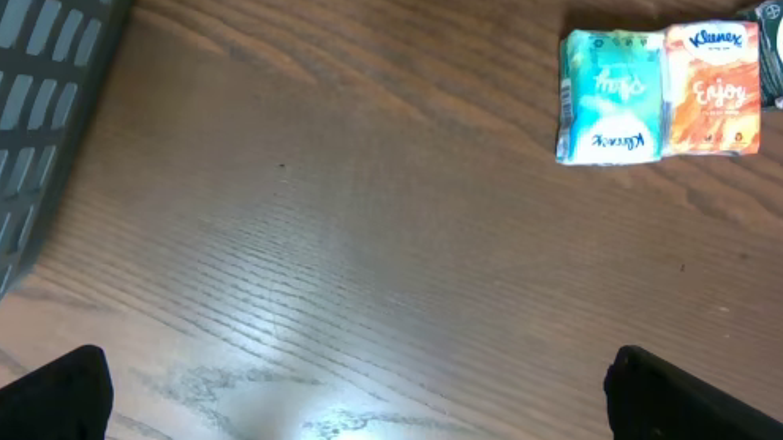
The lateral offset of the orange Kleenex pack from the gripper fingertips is 19.8 cm right.
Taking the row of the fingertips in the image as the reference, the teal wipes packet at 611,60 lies above it.
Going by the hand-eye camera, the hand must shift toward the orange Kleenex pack up.
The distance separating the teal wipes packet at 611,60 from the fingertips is 25.8 cm.
